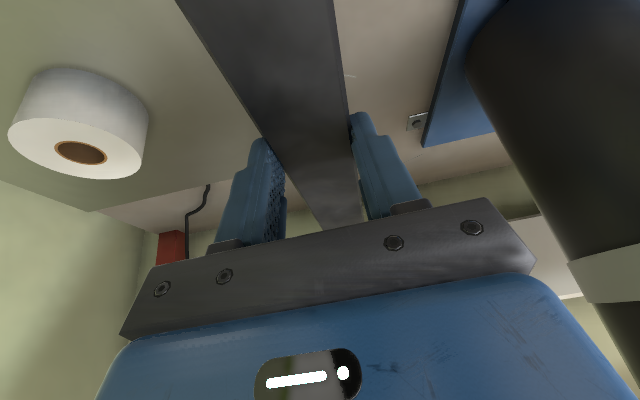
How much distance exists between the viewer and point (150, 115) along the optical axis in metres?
0.199

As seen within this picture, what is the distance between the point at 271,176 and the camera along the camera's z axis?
0.395ft

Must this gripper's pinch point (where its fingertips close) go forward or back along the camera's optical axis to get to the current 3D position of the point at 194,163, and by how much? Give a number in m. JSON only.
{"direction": "forward", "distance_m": 0.109}

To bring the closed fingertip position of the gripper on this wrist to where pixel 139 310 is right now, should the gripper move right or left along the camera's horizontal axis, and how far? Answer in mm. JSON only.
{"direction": "left", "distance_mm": 42}

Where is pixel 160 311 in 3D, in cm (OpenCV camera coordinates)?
(-3.9, 2.7, 6.4)

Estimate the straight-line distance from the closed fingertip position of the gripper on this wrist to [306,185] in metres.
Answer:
0.034

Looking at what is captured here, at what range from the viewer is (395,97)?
0.289 m

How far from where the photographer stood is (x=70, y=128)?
0.150 meters

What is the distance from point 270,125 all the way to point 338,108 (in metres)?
0.032

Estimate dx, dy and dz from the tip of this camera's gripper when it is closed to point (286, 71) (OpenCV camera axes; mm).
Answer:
(-9, -17, -54)

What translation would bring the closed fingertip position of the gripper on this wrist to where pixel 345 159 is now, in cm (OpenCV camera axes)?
(1.8, 0.7, 0.5)

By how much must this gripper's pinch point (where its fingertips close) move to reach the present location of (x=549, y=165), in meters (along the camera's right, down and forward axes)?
(0.150, 0.009, 0.016)

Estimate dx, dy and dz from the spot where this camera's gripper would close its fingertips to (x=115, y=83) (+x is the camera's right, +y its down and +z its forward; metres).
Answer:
(-0.131, -0.046, 0.021)

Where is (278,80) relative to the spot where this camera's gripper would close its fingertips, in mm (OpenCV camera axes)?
(-13, -15, -51)

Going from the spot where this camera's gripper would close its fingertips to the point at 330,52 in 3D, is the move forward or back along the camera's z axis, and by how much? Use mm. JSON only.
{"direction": "back", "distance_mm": 58}

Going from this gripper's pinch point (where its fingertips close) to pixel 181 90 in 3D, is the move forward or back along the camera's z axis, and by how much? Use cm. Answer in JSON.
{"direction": "forward", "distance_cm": 3.4}

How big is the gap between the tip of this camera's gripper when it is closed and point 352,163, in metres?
0.027

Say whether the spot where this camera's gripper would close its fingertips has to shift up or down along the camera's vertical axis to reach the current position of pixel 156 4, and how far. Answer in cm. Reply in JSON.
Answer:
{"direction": "up", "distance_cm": 7.2}

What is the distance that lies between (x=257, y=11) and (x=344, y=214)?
17.7cm
